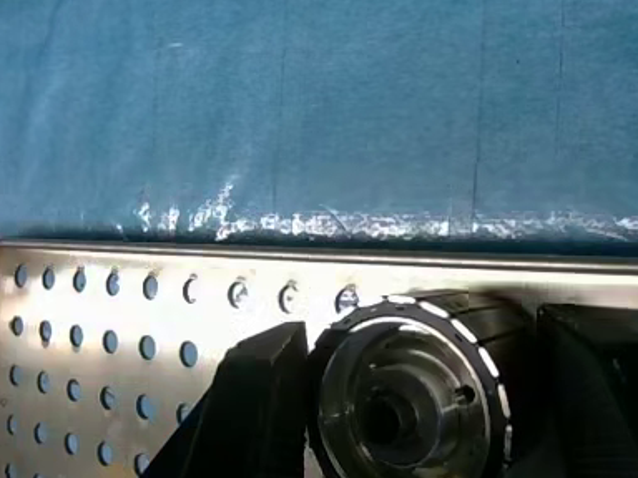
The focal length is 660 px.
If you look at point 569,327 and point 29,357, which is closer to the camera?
point 569,327

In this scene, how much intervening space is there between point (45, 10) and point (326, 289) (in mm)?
142

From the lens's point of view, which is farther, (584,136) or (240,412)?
(584,136)

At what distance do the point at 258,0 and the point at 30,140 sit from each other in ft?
0.318

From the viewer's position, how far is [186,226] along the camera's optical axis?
169mm

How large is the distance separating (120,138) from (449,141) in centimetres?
10.1

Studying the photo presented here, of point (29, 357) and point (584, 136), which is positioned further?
point (29, 357)

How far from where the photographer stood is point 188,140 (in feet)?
0.559

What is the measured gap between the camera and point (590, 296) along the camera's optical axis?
10.5 centimetres

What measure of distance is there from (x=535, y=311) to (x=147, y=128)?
117 mm

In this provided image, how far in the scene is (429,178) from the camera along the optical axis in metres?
0.129

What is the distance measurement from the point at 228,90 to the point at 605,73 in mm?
90

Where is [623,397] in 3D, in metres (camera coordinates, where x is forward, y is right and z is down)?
(0.074, 0.036, 0.019)

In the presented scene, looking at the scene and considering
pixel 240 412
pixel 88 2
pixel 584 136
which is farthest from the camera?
pixel 88 2

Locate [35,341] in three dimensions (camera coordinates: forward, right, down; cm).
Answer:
(20.2, -8.5, 3.1)

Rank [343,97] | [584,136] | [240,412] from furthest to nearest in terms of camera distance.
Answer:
[343,97] > [584,136] > [240,412]

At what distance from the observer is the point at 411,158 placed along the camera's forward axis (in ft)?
0.432

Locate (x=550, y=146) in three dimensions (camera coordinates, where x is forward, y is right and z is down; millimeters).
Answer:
(115, 42, -17)

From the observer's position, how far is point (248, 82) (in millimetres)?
159

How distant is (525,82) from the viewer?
0.389ft

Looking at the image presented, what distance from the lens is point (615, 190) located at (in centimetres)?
10.7

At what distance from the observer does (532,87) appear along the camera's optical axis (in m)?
0.118

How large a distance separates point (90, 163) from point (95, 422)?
74 millimetres
